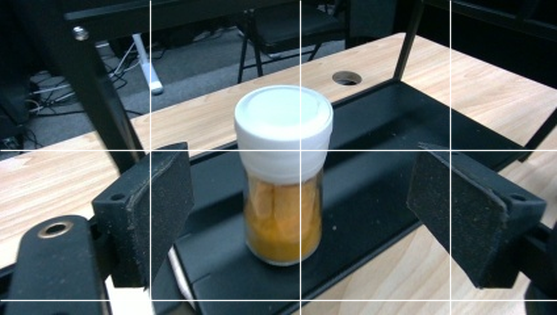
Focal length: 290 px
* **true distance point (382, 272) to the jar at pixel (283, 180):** 5.8 in
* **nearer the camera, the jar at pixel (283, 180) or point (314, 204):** the jar at pixel (283, 180)
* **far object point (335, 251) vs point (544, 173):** point (544, 173)
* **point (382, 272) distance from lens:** 9.7 in
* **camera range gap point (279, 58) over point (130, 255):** 64.7 in
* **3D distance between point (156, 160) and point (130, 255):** 1.1 in
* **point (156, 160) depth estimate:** 3.4 in
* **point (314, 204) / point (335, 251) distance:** 2.8 in
